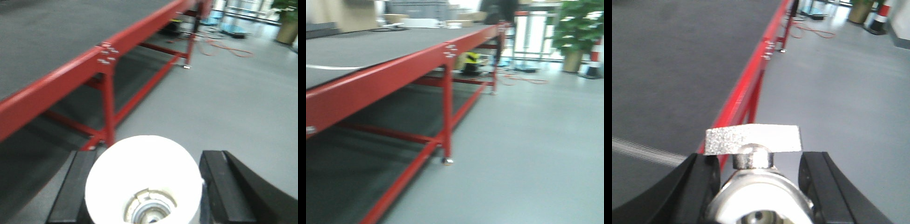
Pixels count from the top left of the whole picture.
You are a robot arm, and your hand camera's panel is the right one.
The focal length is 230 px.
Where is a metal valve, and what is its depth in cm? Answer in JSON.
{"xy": [753, 140], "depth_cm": 11.1}
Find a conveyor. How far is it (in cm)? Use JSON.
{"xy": [681, 60], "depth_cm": 73.4}
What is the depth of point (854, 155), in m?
1.476
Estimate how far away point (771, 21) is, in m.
1.045
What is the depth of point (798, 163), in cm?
137.3
